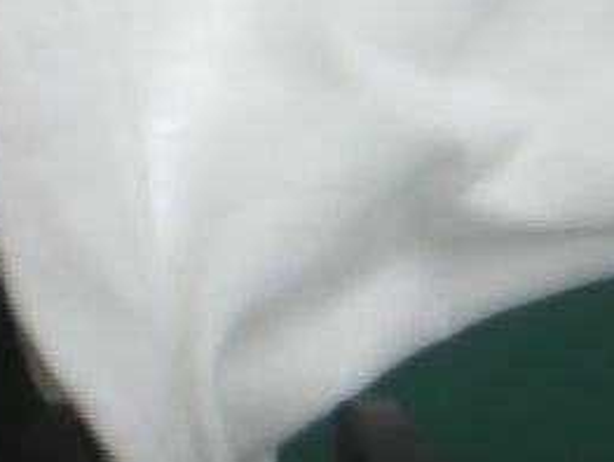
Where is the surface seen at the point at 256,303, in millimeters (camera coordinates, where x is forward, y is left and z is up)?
(144, 6, -9)

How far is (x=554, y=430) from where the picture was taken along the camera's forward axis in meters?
0.181

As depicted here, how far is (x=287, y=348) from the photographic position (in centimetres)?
14.9

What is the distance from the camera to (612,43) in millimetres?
164

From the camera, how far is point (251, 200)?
0.142 metres

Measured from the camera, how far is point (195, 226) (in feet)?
0.454

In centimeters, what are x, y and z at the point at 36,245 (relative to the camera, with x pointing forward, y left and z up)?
(11.3, 2.7, -0.1)

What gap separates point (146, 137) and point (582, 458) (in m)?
0.090

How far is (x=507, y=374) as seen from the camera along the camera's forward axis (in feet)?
0.580

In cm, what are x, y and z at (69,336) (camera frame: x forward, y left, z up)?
(11.5, 2.4, -1.1)

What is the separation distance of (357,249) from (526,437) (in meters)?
0.048

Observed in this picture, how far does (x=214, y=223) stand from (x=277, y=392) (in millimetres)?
24

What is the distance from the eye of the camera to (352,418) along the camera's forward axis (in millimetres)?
112

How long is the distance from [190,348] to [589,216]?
2.39 inches

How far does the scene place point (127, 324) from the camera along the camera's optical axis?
12.0 centimetres

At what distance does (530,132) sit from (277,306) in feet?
0.141

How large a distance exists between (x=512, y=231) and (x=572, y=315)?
25 mm

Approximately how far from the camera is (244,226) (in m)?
0.141
